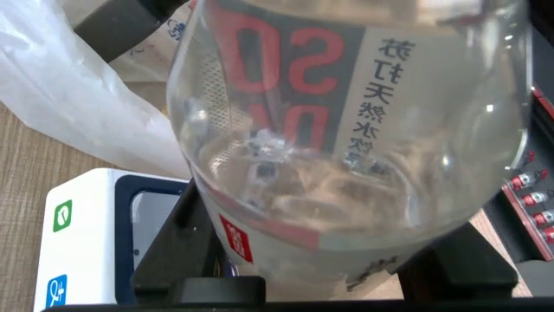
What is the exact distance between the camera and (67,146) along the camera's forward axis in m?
0.214

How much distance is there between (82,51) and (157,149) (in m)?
0.078

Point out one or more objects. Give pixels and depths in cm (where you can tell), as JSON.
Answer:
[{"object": "bottle", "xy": [346, 129]}, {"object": "scanner", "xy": [95, 234], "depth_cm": 15.5}]

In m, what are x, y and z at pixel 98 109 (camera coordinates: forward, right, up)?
(0.183, -0.114, 0.029)

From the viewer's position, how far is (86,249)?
152 millimetres

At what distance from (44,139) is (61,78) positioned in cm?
6.4

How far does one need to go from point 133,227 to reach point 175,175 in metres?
0.071

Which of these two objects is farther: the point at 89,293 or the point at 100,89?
the point at 100,89

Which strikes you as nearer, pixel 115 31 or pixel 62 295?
pixel 62 295

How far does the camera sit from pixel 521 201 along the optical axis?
1522 millimetres

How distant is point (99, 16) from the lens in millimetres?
214

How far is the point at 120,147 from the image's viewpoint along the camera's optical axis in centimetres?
20.9

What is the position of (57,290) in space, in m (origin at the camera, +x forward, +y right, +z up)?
(0.149, -0.115, -0.074)

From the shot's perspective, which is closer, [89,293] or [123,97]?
[89,293]

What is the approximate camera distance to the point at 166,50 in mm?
338

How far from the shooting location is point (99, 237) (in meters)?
0.153

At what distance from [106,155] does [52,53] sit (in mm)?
84

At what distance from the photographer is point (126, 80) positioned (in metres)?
0.295
